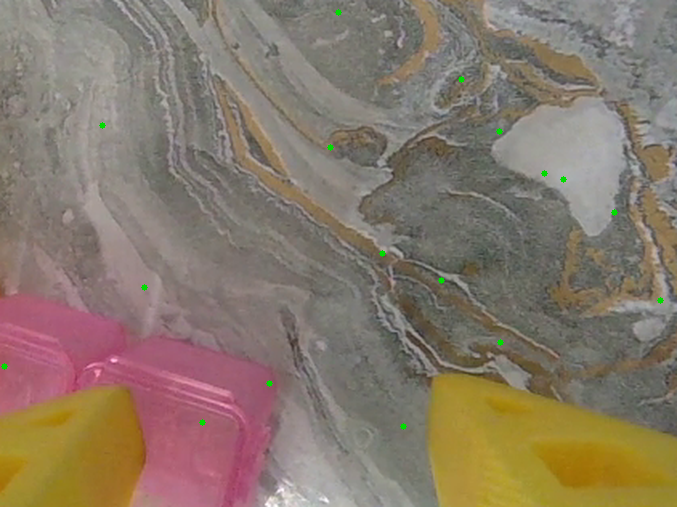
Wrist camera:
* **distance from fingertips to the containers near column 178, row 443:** 1.7 centimetres.
